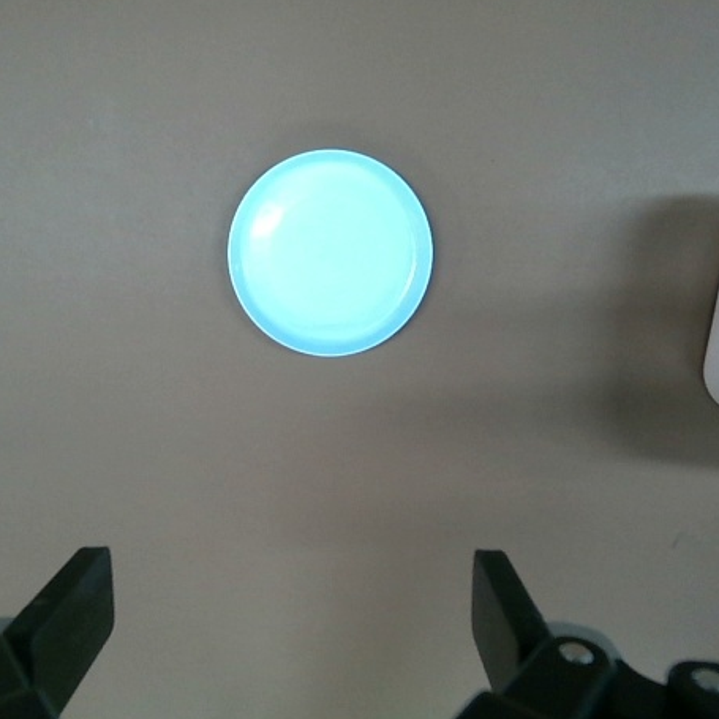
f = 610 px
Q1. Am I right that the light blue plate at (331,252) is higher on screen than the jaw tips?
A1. yes

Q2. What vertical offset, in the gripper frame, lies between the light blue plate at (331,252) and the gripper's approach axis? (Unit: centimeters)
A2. 12.0 cm up

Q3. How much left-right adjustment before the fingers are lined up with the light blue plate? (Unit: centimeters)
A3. 1.0 cm right

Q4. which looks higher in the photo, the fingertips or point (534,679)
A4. the fingertips

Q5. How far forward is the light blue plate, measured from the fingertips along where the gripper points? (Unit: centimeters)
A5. 41.7 cm

